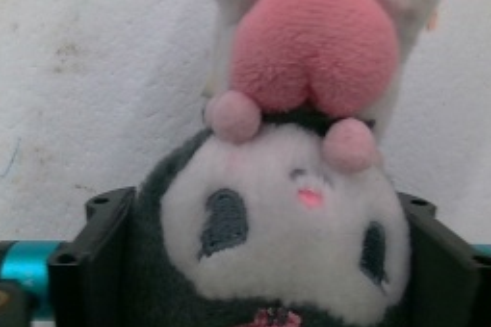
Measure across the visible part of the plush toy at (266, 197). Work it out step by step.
True span ≈ 5.0 cm
Edges: (141, 186), (402, 210)
Apparent span = √((402 − 141)² + (210 − 186)²) = 262 px
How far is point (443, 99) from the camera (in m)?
0.119
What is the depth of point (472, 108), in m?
0.118
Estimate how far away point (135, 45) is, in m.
0.125
